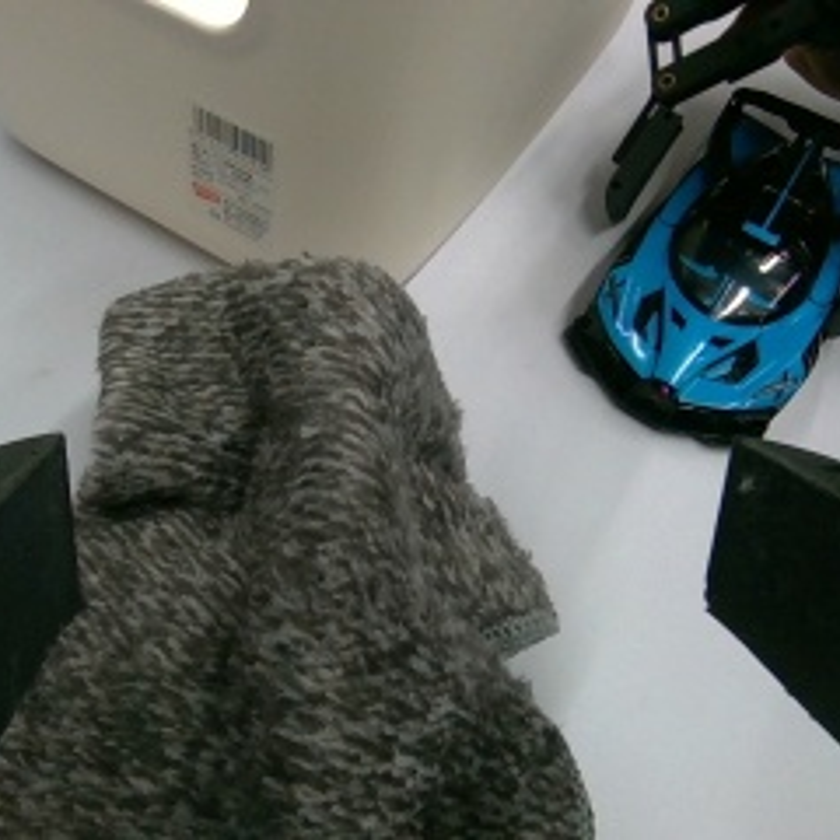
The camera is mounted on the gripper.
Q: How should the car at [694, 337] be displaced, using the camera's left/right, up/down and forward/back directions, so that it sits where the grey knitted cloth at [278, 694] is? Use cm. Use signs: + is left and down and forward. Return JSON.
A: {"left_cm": 11.9, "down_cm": 6.4, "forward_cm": -12.3}
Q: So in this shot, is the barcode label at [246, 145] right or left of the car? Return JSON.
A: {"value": "left"}
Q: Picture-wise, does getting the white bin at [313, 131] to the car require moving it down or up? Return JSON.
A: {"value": "down"}
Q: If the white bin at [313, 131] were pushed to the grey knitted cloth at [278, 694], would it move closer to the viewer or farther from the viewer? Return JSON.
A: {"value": "closer"}
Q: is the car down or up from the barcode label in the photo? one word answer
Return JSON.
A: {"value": "down"}
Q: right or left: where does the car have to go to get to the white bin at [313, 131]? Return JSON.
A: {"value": "left"}
